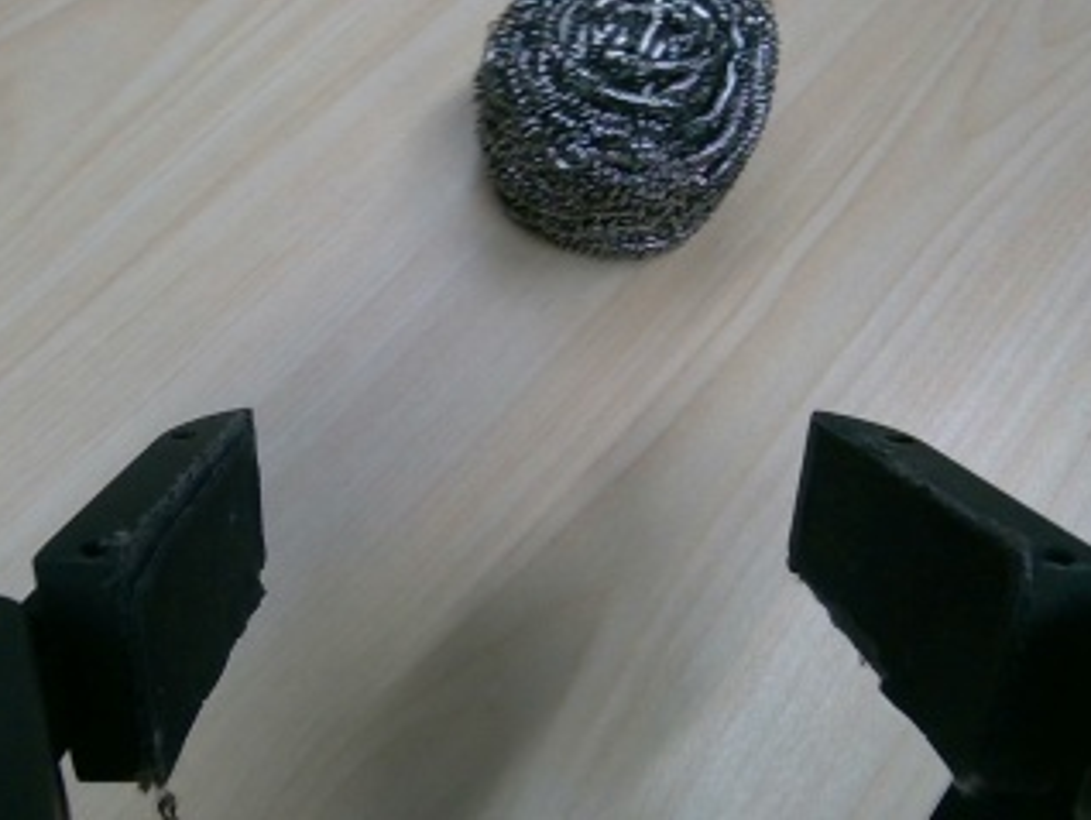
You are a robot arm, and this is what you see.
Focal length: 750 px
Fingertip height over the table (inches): 1.5
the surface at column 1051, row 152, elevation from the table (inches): 0.0
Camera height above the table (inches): 5.8
